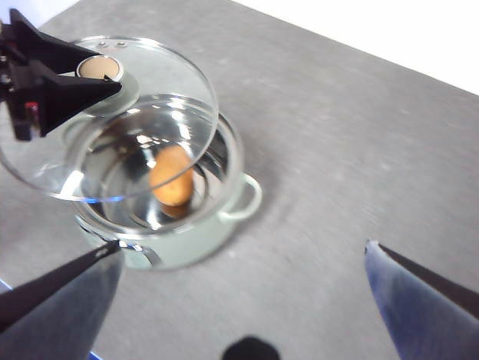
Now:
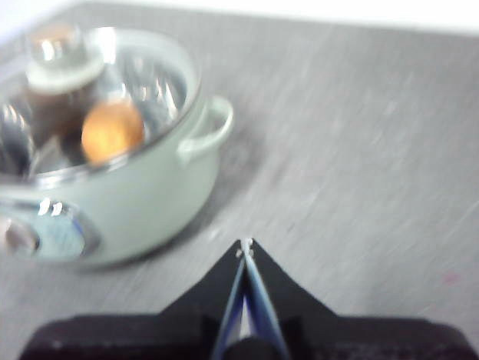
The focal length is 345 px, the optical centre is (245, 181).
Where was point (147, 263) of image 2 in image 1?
[184, 269]
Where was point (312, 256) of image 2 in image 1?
[297, 286]
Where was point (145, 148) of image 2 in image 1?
[201, 218]
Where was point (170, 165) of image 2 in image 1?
[214, 224]
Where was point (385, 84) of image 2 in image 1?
[387, 141]
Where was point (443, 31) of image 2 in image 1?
[453, 91]
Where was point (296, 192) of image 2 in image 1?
[296, 232]
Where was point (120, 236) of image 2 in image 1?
[174, 260]
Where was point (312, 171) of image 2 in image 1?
[311, 216]
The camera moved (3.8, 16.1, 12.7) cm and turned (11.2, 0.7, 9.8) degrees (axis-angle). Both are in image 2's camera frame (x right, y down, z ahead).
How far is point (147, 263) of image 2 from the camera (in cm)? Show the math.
In image 1: (184, 269)
Lens distortion: small
Without the rotation = (184, 269) rotated by (-11.2, -0.7, -9.8) degrees = (198, 356)
Shift in y = 356 - 263 = 93 px
Pixels from centre = 356 - 181 = 175 px
Depth = (focal length * move down - pixels from centre * move ahead) / shift = (345 * 16.1 - 175 * 12.7) / 93 = (5554.5 - 2222.5) / 93 = 3332 / 93 = 35.8 cm
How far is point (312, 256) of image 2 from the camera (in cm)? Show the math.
In image 1: (297, 286)
Lens distortion: small
Without the rotation = (297, 286) rotated by (-11.2, -0.7, -9.8) degrees = (321, 353)
Shift in y = 353 - 256 = 97 px
Pixels from centre = 353 - 181 = 172 px
Depth = (focal length * move down - pixels from centre * move ahead) / shift = (345 * 16.1 - 172 * 12.7) / 97 = (5554.5 - 2184.4) / 97 = 3370.1 / 97 = 34.7 cm
